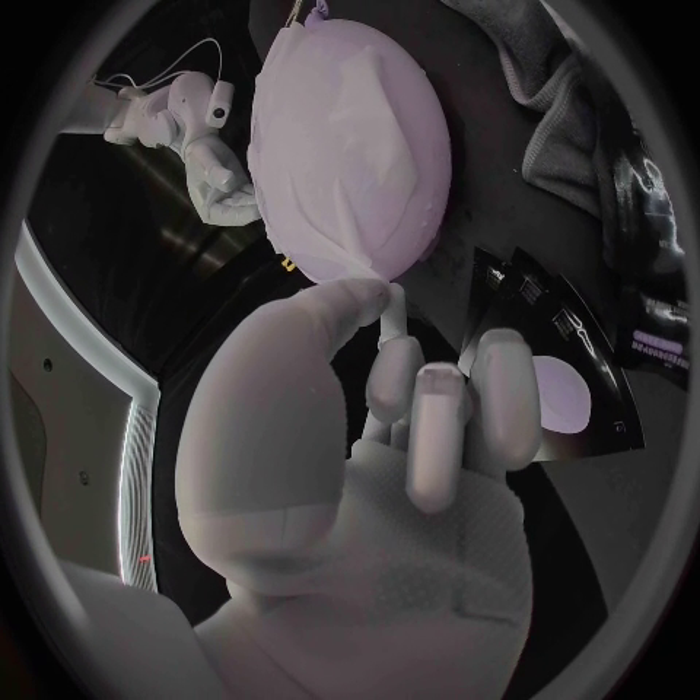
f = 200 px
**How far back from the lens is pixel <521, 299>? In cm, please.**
Maybe 12.7 cm.

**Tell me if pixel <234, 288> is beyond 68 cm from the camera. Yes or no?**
yes

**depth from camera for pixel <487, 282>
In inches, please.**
I'd say 6.2 in.

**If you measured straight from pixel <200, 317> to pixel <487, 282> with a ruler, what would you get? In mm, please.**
About 1550 mm, straight-line.

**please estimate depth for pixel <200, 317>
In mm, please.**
Maybe 1133 mm.

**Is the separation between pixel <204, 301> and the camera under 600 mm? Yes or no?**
no

